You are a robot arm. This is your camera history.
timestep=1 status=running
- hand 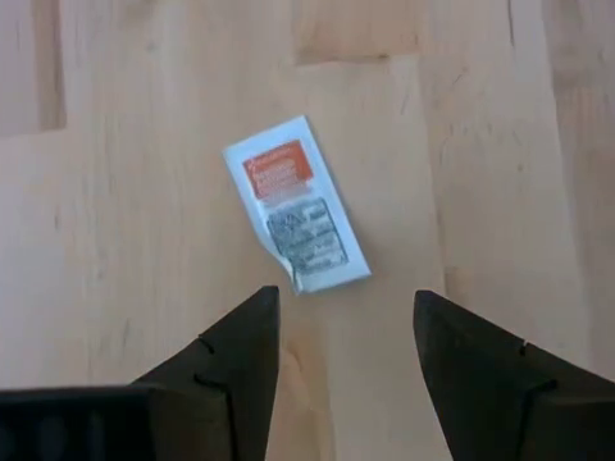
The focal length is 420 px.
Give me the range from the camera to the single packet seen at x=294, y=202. 5.8 inches.
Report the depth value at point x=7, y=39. 6.2 inches.
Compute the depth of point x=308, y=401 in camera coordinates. 5.6 inches.
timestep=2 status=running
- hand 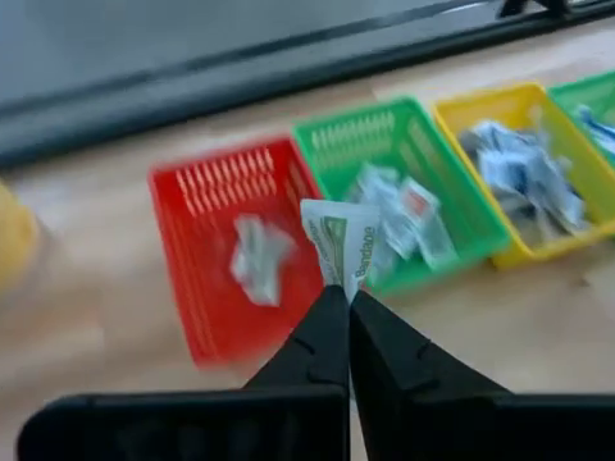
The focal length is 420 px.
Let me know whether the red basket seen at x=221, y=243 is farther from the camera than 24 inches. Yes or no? No.
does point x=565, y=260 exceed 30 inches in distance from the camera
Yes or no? No.
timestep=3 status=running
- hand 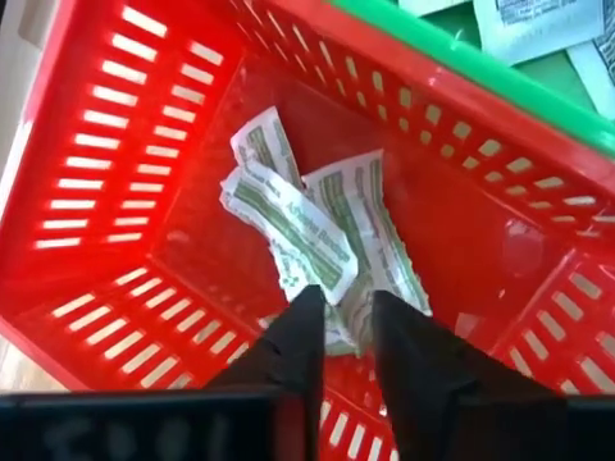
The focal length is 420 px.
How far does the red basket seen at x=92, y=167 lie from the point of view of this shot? 4.9 inches.
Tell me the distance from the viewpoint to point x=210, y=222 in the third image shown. 6.1 inches.
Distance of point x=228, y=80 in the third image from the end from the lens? 6.0 inches.
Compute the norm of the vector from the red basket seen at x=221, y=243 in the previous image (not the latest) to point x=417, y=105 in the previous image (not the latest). 7.9 inches.
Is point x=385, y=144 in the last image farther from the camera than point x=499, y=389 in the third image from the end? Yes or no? Yes.
